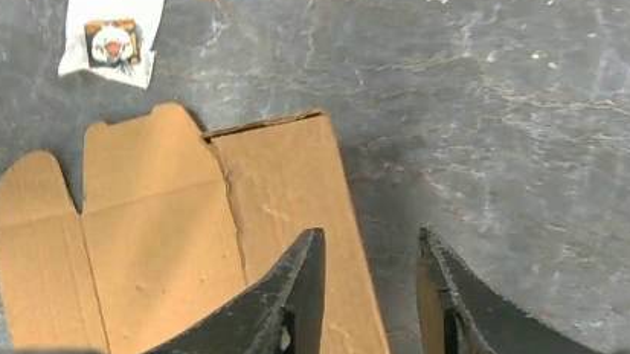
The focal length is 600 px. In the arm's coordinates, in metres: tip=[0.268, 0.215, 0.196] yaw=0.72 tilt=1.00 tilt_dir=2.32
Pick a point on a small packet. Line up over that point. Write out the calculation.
Small packet: pixel (113, 5)
Spot straight below the gripper: (382, 243)
Gap right in the picture ≈ -0.153 m
Gap up in the picture ≈ 0.137 m
Picture right, in the arm's axes = (cos(yaw), sin(yaw)) = (cos(0.72), sin(0.72)) = (0.752, 0.659)
Picture up, in the arm's axes = (-sin(yaw), cos(yaw)) = (-0.659, 0.752)
Move = gap right × picture right + gap up × picture up = -0.153 × (0.752, 0.659) + 0.137 × (-0.659, 0.752) = (-0.205, 0.002) m
New position = tip + move = (0.268, 0.215) + (-0.205, 0.002) = (0.063, 0.217) m
Length of the move = √((-0.205)² + 0.002²) = 0.205 m
Lined up to begin with (within 0.02 m)? 0.205 ≥ 0.02, so no
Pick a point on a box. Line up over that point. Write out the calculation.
Box: pixel (188, 217)
Spot straight below the gripper: (382, 243)
Gap right in the picture ≈ -0.109 m
Gap up in the picture ≈ 0.016 m
Picture right, in the arm's axes = (cos(yaw), sin(yaw)) = (cos(0.72), sin(0.72)) = (0.752, 0.659)
Picture up, in the arm's axes = (-sin(yaw), cos(yaw)) = (-0.659, 0.752)
Move = gap right × picture right + gap up × picture up = -0.109 × (0.752, 0.659) + 0.016 × (-0.659, 0.752) = (-0.093, -0.060) m
New position = tip + move = (0.268, 0.215) + (-0.093, -0.060) = (0.175, 0.155) m
Length of the move = √((-0.093)² + (-0.060)²) = 0.111 m
Lined up to begin with (within 0.02 m)? 0.111 ≥ 0.02, so no
